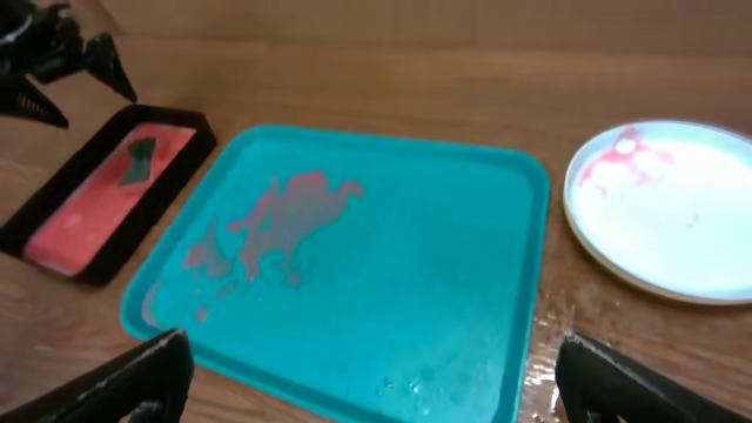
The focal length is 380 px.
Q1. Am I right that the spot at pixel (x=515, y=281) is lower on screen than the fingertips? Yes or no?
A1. No.

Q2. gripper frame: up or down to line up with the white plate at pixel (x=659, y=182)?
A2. Shift down.

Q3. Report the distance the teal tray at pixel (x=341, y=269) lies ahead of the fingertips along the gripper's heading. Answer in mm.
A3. It's 256 mm.

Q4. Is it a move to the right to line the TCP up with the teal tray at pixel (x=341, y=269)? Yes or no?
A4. No.

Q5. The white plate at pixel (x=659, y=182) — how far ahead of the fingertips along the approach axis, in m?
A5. Around 0.275 m to go.

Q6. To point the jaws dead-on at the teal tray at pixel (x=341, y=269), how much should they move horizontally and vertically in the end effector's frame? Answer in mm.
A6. It's 33 mm left and 145 mm down.

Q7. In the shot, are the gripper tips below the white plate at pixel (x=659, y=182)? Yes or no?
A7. Yes.

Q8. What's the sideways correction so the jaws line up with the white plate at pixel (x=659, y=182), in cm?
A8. Looks like 27.7 cm right.

